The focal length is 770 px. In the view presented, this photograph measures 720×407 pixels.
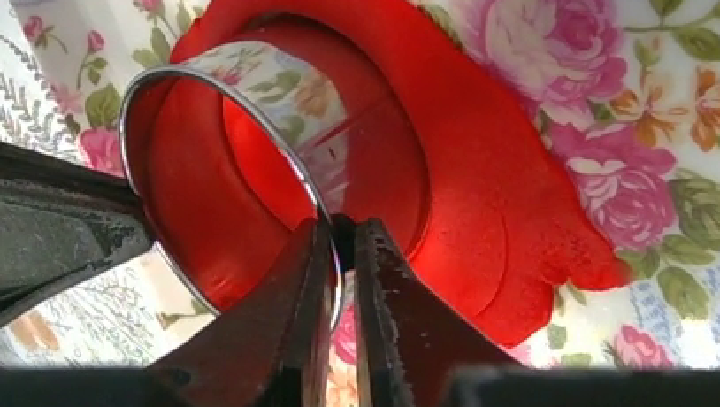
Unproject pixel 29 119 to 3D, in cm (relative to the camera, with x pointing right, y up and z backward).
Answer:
(-13.1, 3.3, -29.7)

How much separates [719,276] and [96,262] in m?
0.14

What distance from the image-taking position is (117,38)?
223mm

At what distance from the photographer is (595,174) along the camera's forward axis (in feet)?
0.46

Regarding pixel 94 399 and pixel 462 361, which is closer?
pixel 94 399

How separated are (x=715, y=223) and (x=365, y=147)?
64 mm

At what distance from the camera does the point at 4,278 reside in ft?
0.59

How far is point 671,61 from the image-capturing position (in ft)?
0.40

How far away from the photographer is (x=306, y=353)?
0.09 meters

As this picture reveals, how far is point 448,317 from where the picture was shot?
3.78 inches

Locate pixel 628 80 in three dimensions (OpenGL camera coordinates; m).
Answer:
(0.045, 0.021, -0.128)

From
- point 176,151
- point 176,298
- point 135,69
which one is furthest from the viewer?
point 176,298

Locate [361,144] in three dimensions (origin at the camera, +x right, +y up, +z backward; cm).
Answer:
(0.0, 1.2, -15.1)

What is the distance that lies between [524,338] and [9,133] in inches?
9.53

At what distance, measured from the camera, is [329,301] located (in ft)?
0.34

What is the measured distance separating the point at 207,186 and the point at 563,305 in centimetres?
9.0

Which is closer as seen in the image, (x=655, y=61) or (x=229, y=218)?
(x=655, y=61)

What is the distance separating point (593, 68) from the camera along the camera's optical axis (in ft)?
0.43

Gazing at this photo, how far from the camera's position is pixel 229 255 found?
19.2 cm

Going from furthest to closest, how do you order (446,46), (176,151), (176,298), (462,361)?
(176,298)
(176,151)
(446,46)
(462,361)

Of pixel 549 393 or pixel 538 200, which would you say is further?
pixel 538 200

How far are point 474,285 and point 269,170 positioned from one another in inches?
2.30

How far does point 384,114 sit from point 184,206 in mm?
62
